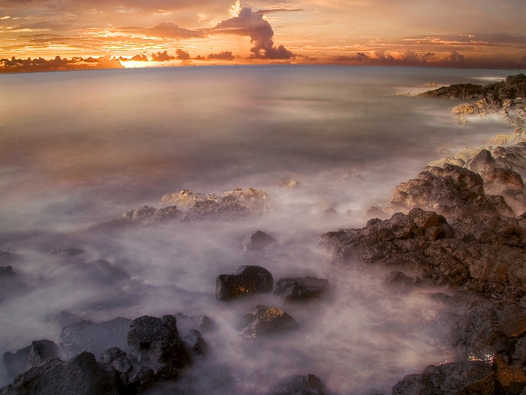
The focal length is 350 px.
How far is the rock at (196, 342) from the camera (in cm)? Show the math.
Edges: (187, 332), (205, 354)
Actual size ≈ 30.5 cm
Apparent size = √((205 - 187)² + (354 - 332)²) = 28 px
Depth = focal length × actual size / apparent size = 350 × 30.5 / 28 = 381.2 cm
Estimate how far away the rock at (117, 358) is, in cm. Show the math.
Edges: (102, 352), (131, 367)
Actual size ≈ 33.1 cm
Apparent size = √((131 - 102)² + (367 - 352)²) = 33 px
Depth = focal length × actual size / apparent size = 350 × 33.1 / 33 = 351.1 cm
